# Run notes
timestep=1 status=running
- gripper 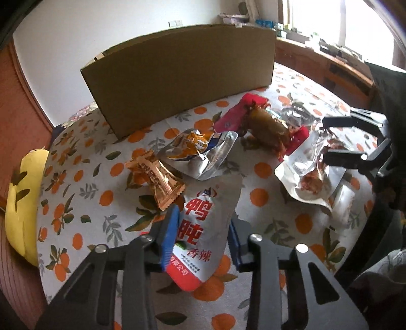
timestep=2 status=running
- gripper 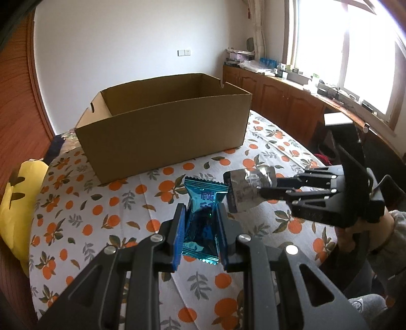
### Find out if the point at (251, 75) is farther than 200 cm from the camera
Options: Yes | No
No

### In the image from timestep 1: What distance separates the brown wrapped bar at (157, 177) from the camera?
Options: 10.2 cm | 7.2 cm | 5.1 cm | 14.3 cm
14.3 cm

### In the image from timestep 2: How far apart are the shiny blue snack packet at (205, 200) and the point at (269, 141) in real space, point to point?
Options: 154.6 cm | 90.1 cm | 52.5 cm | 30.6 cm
30.6 cm

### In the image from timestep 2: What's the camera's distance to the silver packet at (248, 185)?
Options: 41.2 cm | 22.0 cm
22.0 cm

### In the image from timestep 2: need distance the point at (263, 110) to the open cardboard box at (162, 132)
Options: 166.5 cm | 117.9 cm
166.5 cm

